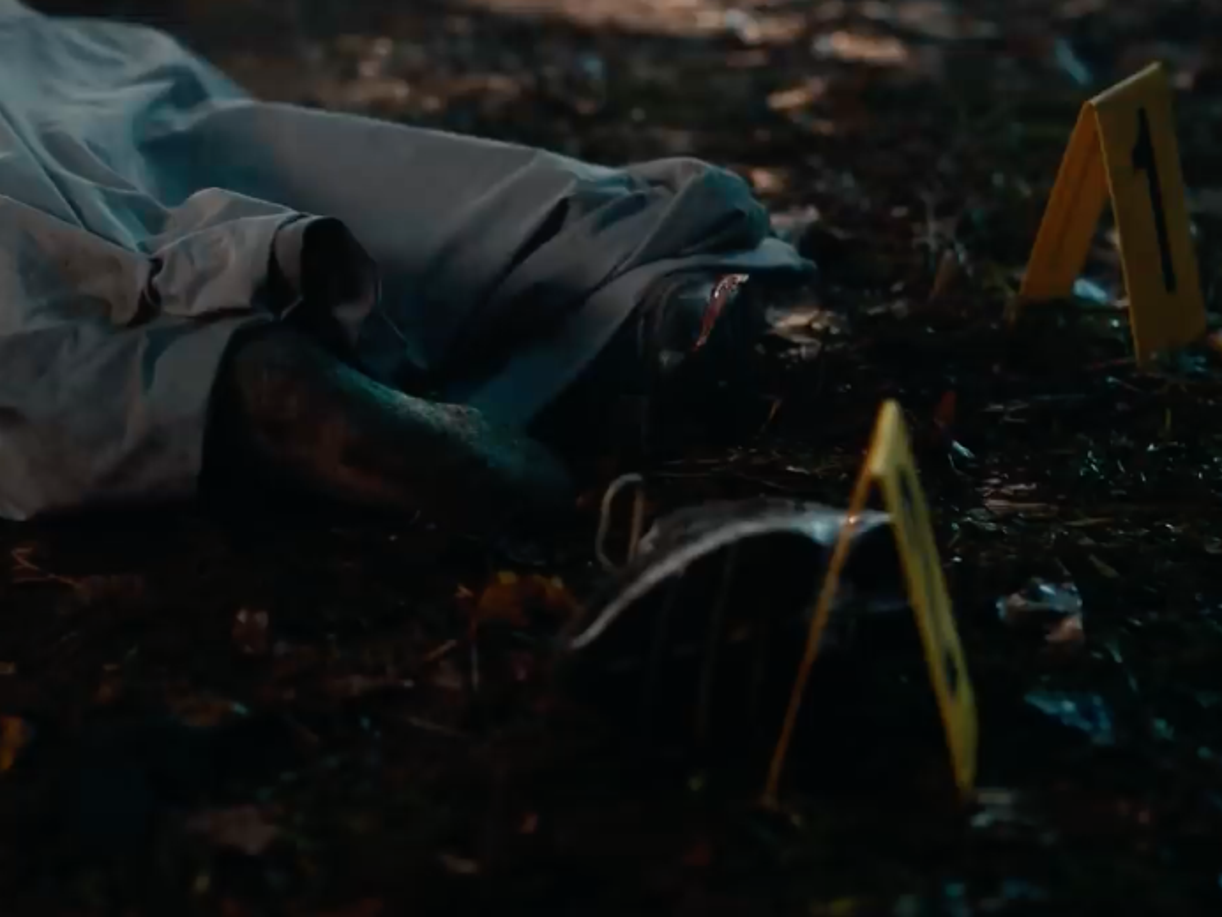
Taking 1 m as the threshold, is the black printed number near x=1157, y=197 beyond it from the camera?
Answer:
Yep.
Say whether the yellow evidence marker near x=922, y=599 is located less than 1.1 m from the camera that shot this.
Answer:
Nope.
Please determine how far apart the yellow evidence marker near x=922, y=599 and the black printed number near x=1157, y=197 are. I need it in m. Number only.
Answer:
0.62
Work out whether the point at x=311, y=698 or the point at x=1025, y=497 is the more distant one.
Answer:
point at x=1025, y=497
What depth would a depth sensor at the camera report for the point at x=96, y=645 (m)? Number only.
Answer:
1.47
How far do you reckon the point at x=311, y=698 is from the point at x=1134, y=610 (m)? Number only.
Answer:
0.45
